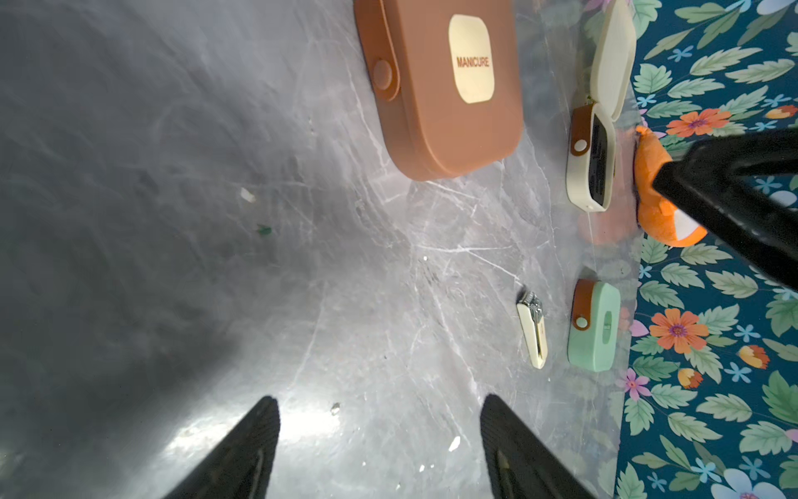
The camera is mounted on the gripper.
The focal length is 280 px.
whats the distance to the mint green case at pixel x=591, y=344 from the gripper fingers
Roughly 35.2 cm.

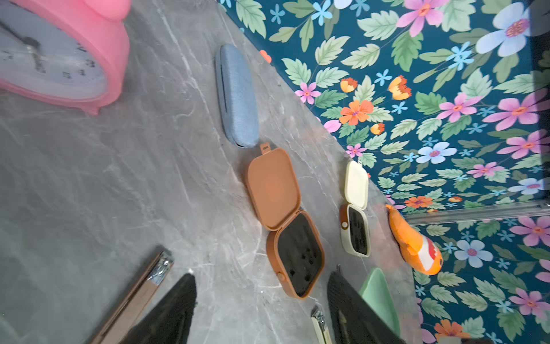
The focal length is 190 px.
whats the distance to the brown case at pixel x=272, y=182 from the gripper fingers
Roughly 20.5 cm.

